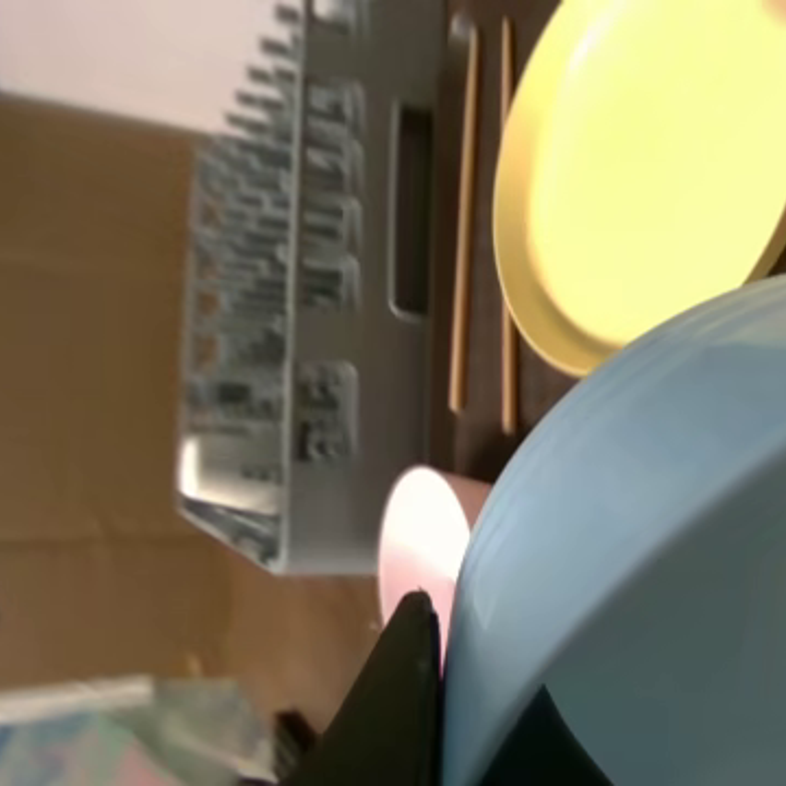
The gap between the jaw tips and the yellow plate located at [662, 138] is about 259 mm.
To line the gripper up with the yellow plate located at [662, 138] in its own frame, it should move 90 mm right and 44 mm up.
